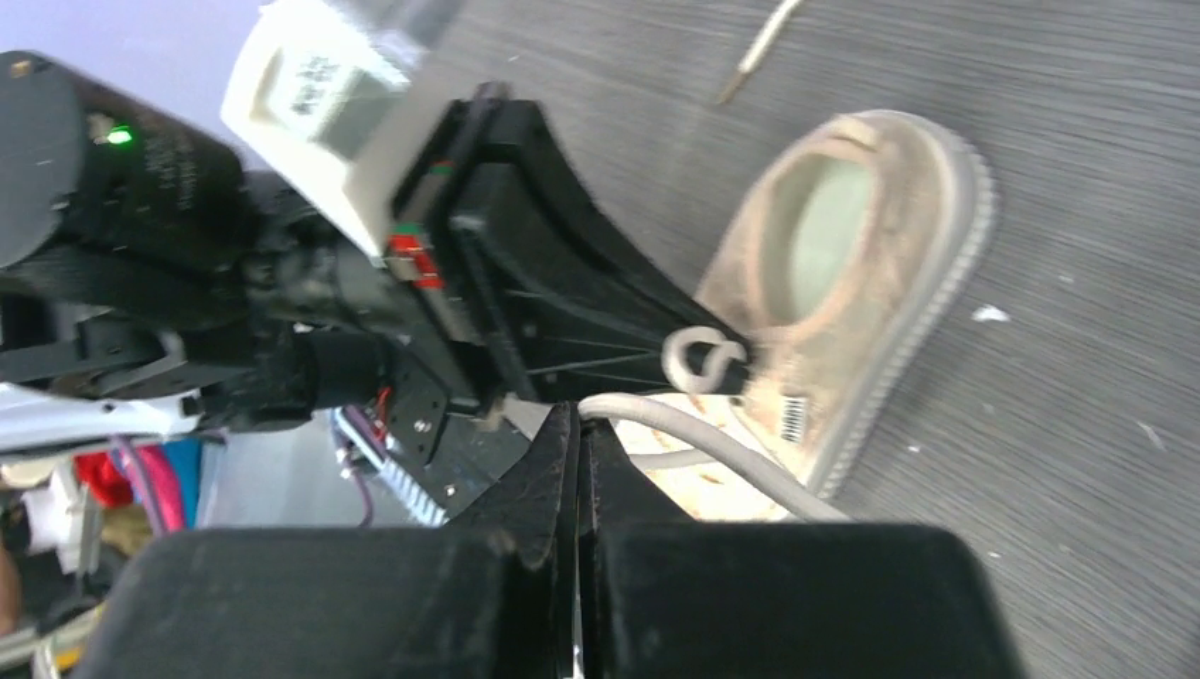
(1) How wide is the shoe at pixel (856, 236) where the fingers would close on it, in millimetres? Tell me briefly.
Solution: It measures about 91 millimetres.
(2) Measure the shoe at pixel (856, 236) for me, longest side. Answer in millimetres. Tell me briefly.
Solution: About 128 millimetres.
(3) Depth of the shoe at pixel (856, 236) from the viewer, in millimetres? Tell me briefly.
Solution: Looks like 212 millimetres.
